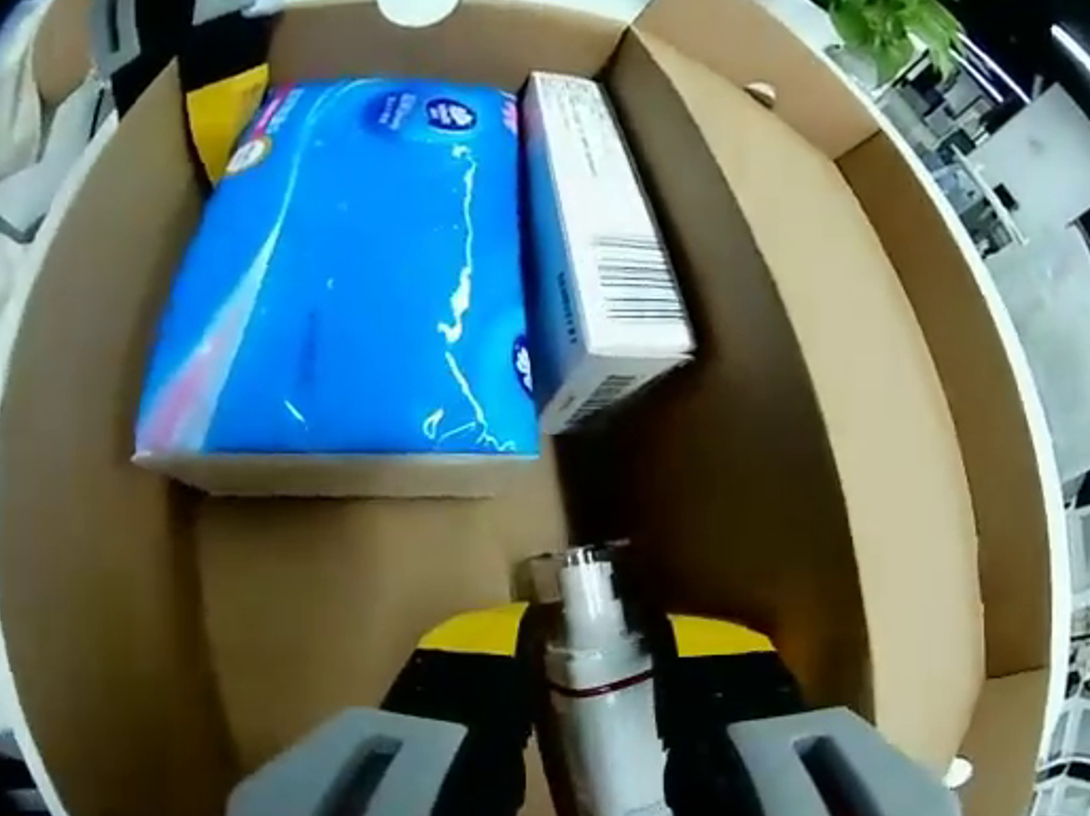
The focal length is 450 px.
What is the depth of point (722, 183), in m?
0.094
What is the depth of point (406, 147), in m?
0.103
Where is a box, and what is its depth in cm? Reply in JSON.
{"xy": [607, 310], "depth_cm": 9.7}
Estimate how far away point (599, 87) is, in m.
0.133
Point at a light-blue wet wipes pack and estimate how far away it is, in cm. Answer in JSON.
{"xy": [342, 352], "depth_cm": 8.1}
